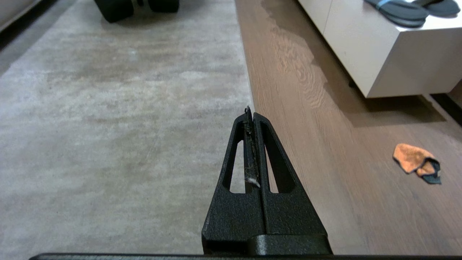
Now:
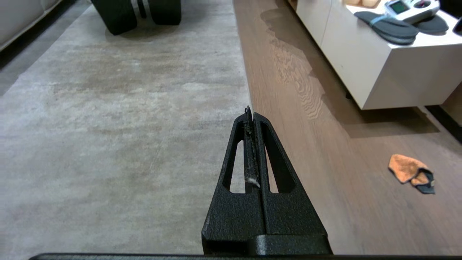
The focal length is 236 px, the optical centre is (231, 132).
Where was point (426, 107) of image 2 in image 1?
[431, 95]
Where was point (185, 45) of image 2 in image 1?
[183, 33]
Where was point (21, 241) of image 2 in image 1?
[12, 232]
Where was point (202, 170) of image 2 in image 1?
[201, 160]
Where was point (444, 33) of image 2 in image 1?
[455, 15]
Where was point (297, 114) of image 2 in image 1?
[298, 103]
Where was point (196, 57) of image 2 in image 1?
[194, 45]
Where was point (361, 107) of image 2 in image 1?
[366, 95]
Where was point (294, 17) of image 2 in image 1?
[296, 5]
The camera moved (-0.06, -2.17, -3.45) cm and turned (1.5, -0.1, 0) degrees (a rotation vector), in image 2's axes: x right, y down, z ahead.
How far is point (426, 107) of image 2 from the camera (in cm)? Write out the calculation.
Match in image 1: (431, 95)
Lens distortion: small
With the camera's turn undone = (431, 95) rotated by (-1.5, 0.1, 0) degrees = (431, 101)
Parallax in y = 101 - 107 = -6 px, too small to triangulate
Estimated depth ~ 120.5 cm
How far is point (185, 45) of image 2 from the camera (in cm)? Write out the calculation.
Match in image 1: (183, 33)
Lens distortion: small
With the camera's turn undone = (183, 33) rotated by (-1.5, 0.1, 0) degrees = (184, 40)
Parallax in y = 40 - 45 = -5 px, too small to triangulate
Estimated depth ~ 170.8 cm
